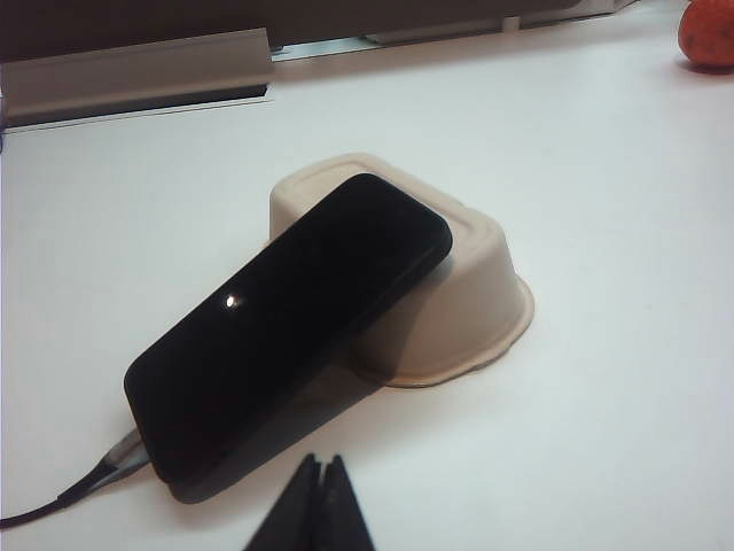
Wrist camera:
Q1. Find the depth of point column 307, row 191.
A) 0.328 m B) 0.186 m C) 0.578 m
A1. A

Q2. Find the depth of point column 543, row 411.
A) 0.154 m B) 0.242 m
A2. B

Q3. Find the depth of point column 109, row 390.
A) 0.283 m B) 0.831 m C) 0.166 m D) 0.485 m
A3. A

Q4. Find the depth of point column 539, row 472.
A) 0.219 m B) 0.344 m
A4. A

